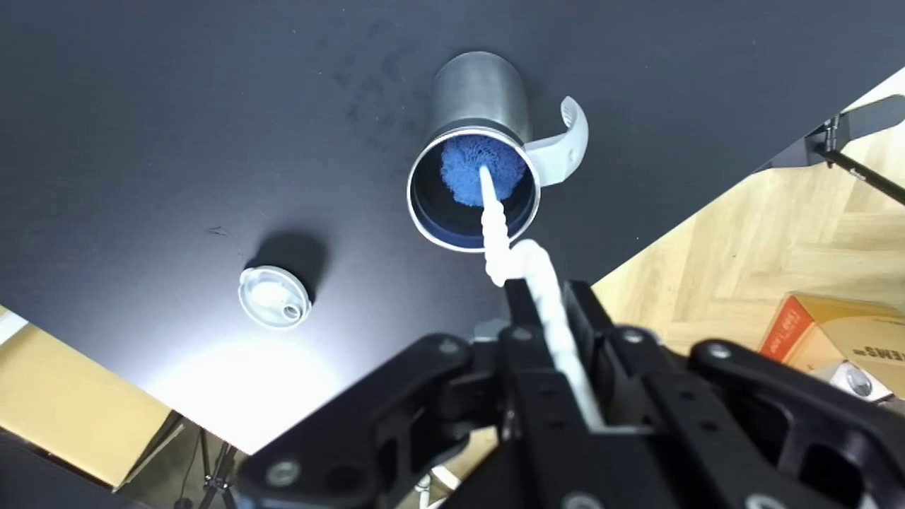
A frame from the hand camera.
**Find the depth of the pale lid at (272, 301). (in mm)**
Around 647 millimeters.

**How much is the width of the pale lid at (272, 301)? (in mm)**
Probably around 93 millimeters.

